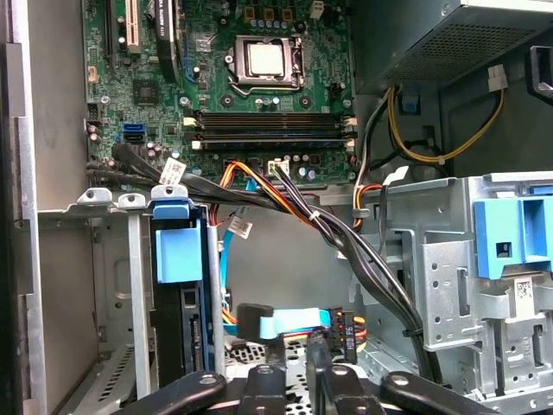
Tell me the distance from the viewpoint to the surface at 240,99. Give it in inches. A rough figure will do.
Answer: 12
Which one is closer to the lens, the surface at 489,97 or the surface at 550,122, in this image?
Answer: surface at 550,122
Estimate, in the real 3D scene, the distance from the surface at 375,226 to the surface at 240,99. Give it in inches. A rough figure will do.
Answer: 7
How far from the surface at 183,239 is the surface at 550,122? Give it in inches. A rough figure will do.
Answer: 11
Between the surface at 489,97 and the surface at 376,208, what's the distance? Give it in inches. A rough figure will do.
Answer: 6
Which has the lower depth value, the surface at 375,226 or the surface at 183,239?
Answer: surface at 183,239
